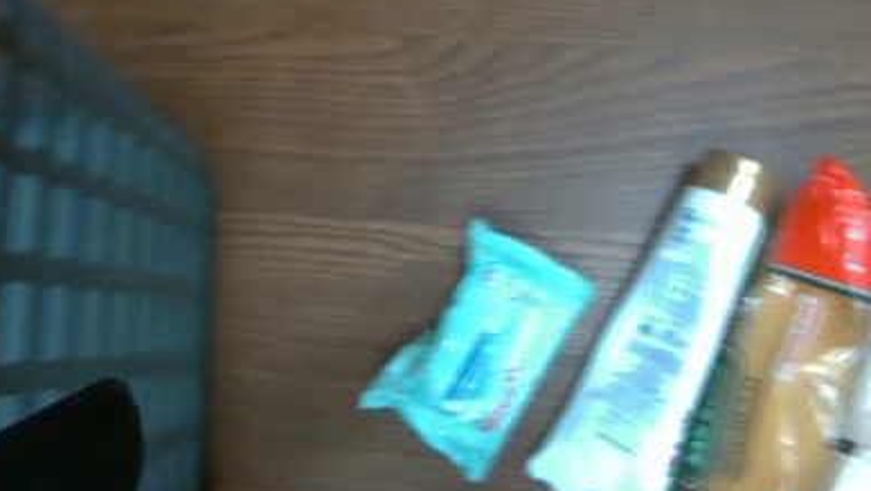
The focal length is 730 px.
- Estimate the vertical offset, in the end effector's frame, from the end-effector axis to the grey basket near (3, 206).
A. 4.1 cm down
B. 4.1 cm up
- A
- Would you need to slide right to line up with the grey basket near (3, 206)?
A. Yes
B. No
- B
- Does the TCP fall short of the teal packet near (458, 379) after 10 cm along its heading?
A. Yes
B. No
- A
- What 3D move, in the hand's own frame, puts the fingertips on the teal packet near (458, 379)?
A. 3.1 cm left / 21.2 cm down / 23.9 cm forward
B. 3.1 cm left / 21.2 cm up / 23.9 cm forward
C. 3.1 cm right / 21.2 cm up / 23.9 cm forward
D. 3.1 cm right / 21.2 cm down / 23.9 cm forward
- A
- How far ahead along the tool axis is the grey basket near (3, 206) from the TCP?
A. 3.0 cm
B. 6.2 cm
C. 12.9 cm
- C
